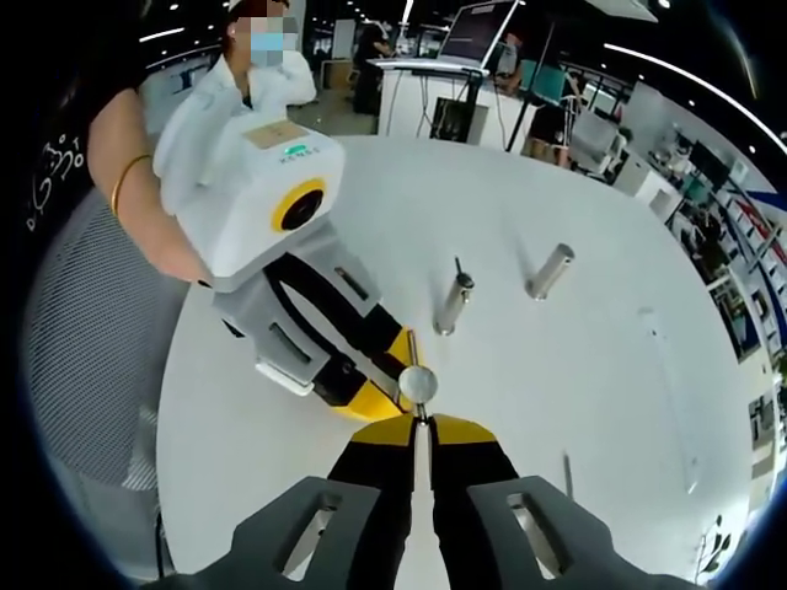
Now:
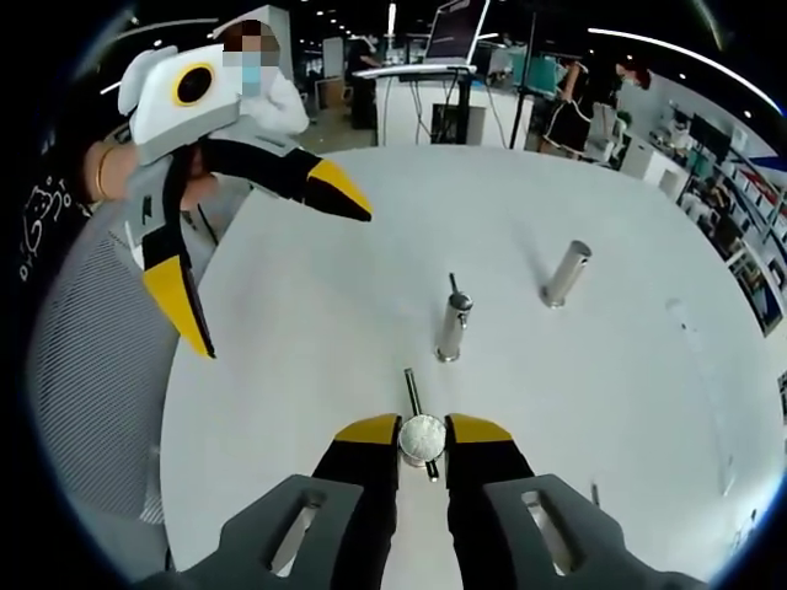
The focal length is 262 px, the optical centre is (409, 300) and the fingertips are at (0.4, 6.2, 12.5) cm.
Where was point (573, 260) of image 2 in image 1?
[558, 260]
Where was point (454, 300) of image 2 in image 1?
[461, 278]
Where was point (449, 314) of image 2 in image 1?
[454, 289]
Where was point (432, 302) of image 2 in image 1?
[432, 280]
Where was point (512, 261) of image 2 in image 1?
[501, 254]
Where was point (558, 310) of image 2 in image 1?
[541, 303]
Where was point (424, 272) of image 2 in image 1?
[423, 253]
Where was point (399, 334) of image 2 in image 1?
[400, 304]
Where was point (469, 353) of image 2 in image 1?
[462, 329]
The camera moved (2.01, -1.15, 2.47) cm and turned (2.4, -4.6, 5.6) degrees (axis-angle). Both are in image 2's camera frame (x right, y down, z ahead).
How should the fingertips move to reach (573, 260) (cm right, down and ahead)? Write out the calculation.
Same point in image 1: (558, 260)
Lens distortion: too large to triangulate
Estimated depth ≈ 17.7 cm
Right of the camera ≈ 13.0 cm
Down from the camera ≈ -3.2 cm
Offset = (right, down, depth) − fingertips = (13.0, -3.2, 17.7) − (0.4, 6.2, 12.5) = (12.6, -9.4, 5.2) cm
Is that point where the fingertips would close? no
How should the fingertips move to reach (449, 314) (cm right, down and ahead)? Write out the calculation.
Same point in image 1: (454, 289)
Lens distortion: small
Without the rotation = (454, 289) rotated by (-2.4, 4.6, -5.6) degrees = (475, 294)
Parallax in x = 475 − 449 = 26 px
Pixels from centre = 475 − 409 = 66 px
Depth = (focal length × move right − pixels from centre × move ahead) / parallax = (262 × 2.01 − 66 × 2.47) / 26 = (526.62 − 163.02) / 26 = 363.6 / 26 = 14.0 cm
Right of the camera = (x − centre x) × depth / focal length = (449 − 409) × 14.0 / 262 = 2.1 cm
Down from the camera = (y − centre y) × depth / focal length = (314 − 300) × 14.0 / 262 = 0.7 cm
Offset = (right, down, depth) − fingertips = (2.1, 0.7, 14.0) − (0.4, 6.2, 12.5) = (1.7, -5.5, 1.5) cm
Is that point where the fingertips would close? no
